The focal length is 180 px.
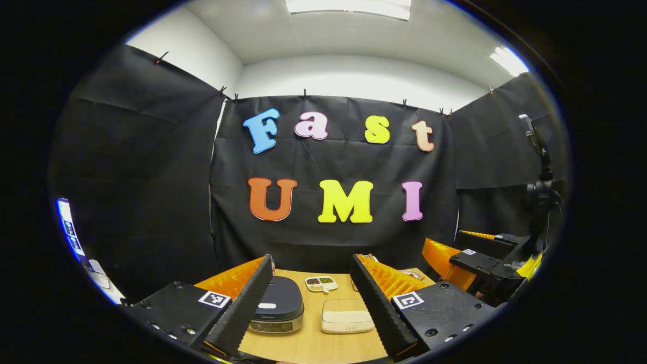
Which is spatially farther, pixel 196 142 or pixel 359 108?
pixel 359 108

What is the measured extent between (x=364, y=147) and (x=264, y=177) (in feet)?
2.215

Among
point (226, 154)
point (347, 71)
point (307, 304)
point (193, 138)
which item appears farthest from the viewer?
point (347, 71)

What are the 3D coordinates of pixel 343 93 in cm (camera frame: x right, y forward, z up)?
(16.6, 122.2, 82.7)

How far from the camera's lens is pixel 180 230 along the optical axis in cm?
69.8

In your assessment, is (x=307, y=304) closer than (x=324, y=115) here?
Yes

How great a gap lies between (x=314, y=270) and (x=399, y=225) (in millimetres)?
630

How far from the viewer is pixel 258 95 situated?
1174 mm

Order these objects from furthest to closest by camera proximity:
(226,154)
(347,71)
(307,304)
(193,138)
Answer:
(347,71) → (226,154) → (193,138) → (307,304)

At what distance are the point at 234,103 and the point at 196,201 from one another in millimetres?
877

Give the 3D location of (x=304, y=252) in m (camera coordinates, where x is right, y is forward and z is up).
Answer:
(-0.110, 0.951, -0.487)

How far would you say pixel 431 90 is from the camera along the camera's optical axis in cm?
124.9

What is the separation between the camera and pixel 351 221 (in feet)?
3.310

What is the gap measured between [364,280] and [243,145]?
1.168 metres

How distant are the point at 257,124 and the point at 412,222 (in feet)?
4.232

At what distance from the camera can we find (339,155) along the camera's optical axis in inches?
42.11

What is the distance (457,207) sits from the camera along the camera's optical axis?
0.888 meters

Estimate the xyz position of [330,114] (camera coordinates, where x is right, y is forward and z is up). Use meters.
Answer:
(0.049, 1.093, 0.527)

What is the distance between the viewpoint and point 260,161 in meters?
1.049

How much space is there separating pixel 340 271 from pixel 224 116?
4.861 feet

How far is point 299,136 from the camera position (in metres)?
1.076

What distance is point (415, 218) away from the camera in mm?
980
